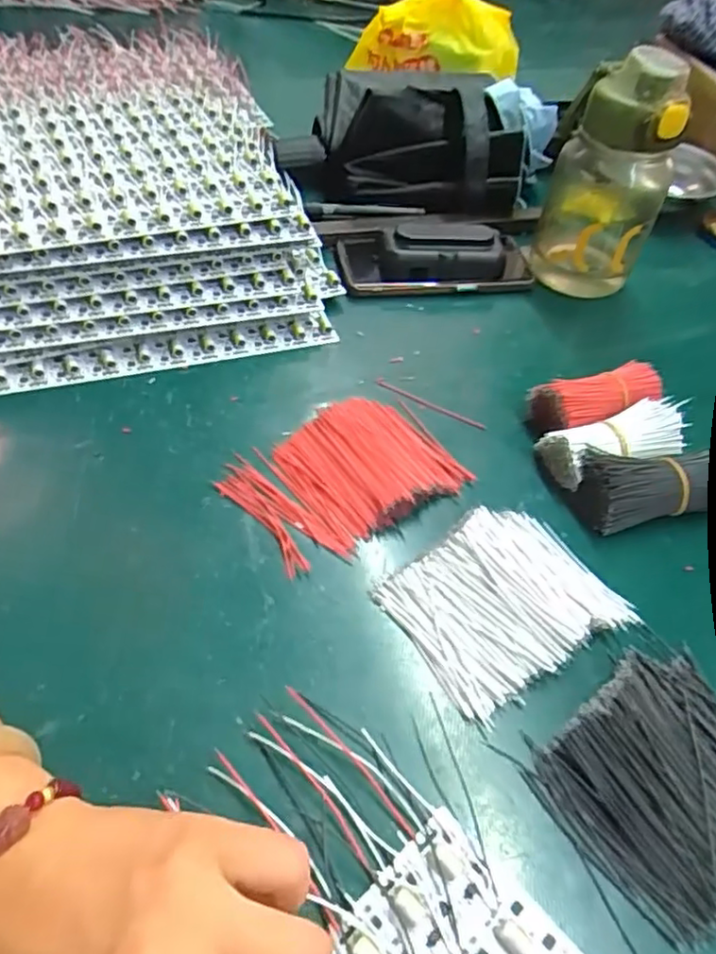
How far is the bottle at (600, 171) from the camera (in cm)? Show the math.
Edge pixels: (658, 46), (568, 297)
Real span ≈ 20.8 cm
Apparent span = √((658 − 568)² + (297 − 46)²) = 267 px
Focal length ≈ 640 px
Distance from the camera = focal length × real span / apparent span = 640 × 20.8 / 267 = 49.9 cm
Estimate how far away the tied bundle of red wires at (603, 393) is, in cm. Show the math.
Edge pixels: (526, 413), (661, 380)
Real span ≈ 9.5 cm
Apparent span = √((661 − 526)² + (413 − 380)²) = 139 px
Distance from the camera = focal length × real span / apparent span = 640 × 9.5 / 139 = 43.7 cm
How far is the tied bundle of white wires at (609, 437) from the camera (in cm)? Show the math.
Edge pixels: (535, 453), (688, 400)
Real span ≈ 10.3 cm
Apparent span = √((688 − 535)² + (453 − 400)²) = 162 px
Distance from the camera = focal length × real span / apparent span = 640 × 10.3 / 162 = 40.7 cm
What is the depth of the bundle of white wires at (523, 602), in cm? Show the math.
Edge pixels: (434, 678), (584, 564)
Real span ≈ 9.9 cm
Apparent span = √((584 − 434)² + (678 − 564)²) = 188 px
Distance from the camera = focal length × real span / apparent span = 640 × 9.9 / 188 = 33.7 cm
